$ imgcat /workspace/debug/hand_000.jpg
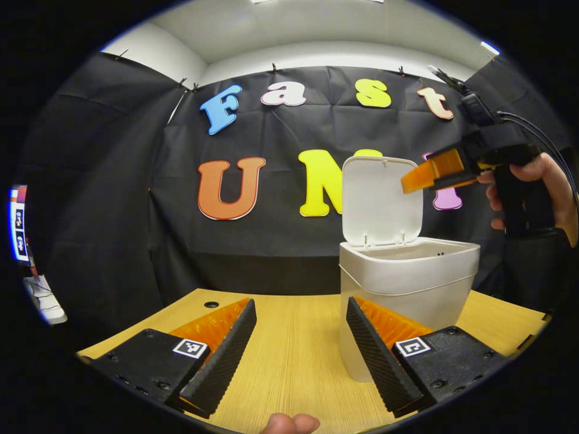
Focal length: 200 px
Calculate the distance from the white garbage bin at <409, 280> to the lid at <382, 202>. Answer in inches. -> ~8.5 inches
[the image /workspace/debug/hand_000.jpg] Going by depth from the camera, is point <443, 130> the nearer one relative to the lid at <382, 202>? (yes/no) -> no
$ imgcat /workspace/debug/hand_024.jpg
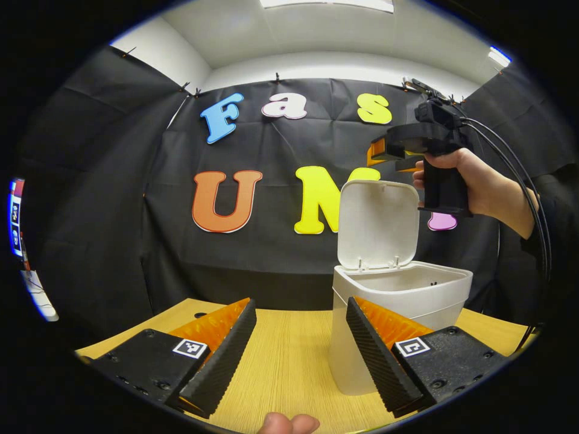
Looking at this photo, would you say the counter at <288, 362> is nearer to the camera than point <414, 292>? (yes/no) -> no
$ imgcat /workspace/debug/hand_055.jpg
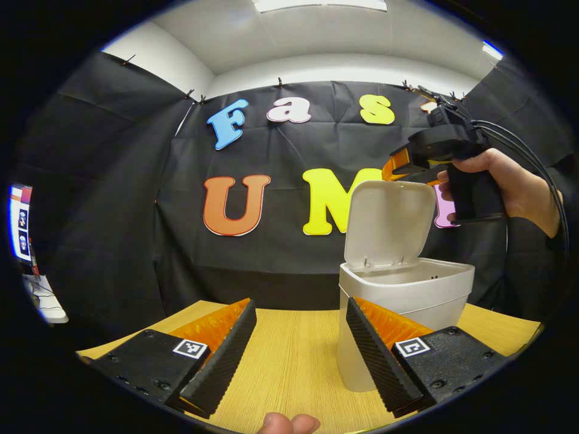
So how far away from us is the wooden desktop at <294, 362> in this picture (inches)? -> ~12.1 inches
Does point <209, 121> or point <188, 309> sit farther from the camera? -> point <209, 121>
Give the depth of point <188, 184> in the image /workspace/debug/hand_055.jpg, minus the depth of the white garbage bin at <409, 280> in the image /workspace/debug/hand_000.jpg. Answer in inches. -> 23.3 inches
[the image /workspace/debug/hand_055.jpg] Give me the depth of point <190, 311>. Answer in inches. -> ~20.7 inches
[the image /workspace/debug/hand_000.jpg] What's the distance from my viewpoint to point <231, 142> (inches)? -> ~29.1 inches
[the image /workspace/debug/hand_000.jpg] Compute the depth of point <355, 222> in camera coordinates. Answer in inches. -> ~13.6 inches
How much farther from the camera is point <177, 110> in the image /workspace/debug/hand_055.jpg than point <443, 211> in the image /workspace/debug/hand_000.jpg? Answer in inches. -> 5.6 inches
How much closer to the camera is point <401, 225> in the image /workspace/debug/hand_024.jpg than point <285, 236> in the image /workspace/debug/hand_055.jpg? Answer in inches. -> 14.2 inches
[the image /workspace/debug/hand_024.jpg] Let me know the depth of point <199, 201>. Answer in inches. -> ~27.9 inches
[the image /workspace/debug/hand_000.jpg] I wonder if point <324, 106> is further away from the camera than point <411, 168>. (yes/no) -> yes
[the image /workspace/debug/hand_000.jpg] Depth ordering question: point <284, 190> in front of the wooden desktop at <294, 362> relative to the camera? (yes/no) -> no
